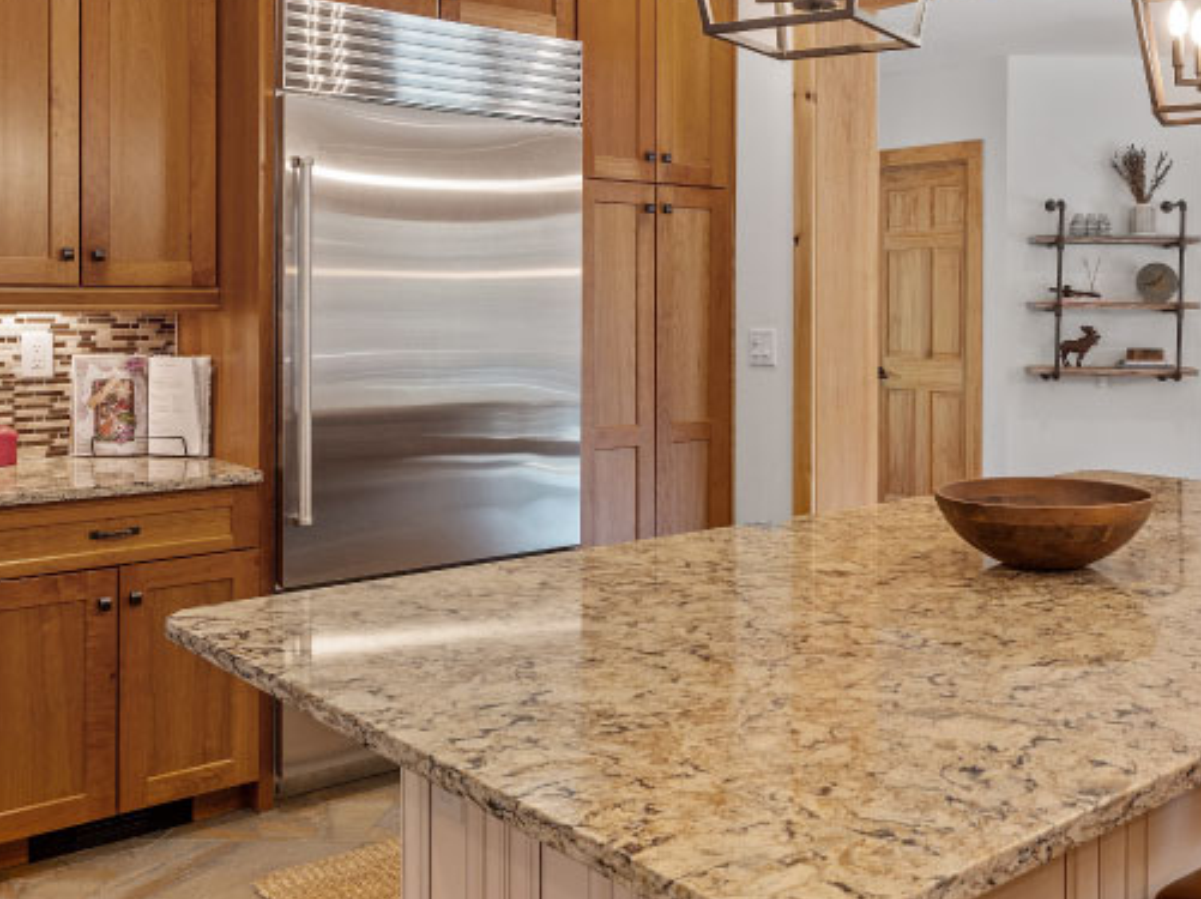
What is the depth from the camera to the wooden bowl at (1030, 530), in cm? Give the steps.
Edges: (934, 501), (1154, 501)
True span across the view: about 32.6 cm
Span in pixels = 1154 - 934 = 220 px
Focal length: about 1350 px
Distance from the camera = focal length * true span / span in pixels = 1350 * 32.6 / 220 = 200.0 cm
